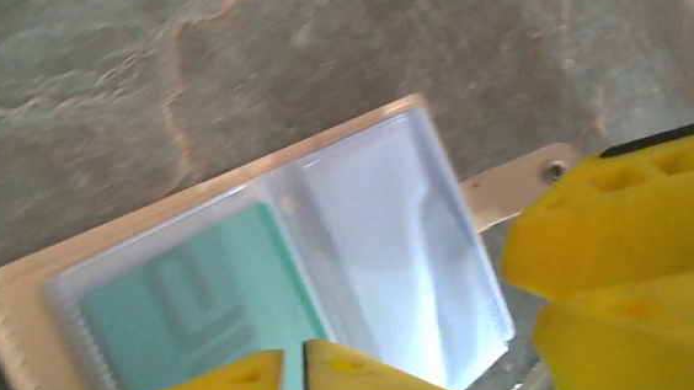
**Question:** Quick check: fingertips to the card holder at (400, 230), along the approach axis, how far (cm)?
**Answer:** 7.9 centimetres

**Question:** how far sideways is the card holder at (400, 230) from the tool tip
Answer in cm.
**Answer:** Right: 3.5 centimetres

